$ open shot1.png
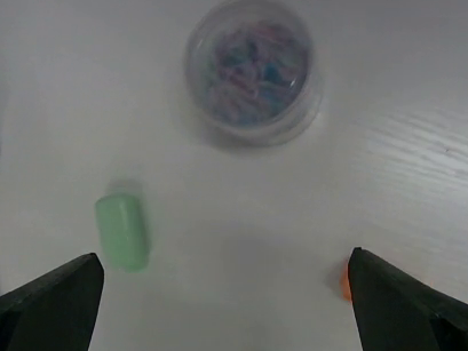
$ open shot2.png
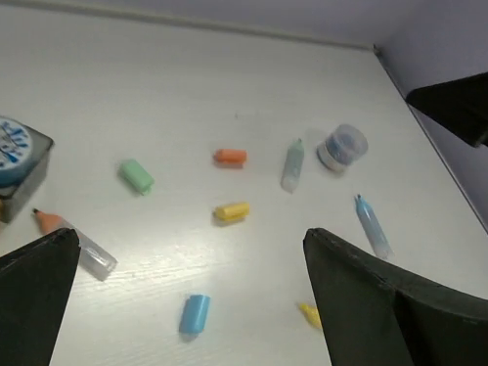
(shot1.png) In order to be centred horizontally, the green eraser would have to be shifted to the right.
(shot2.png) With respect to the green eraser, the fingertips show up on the right side of the frame.
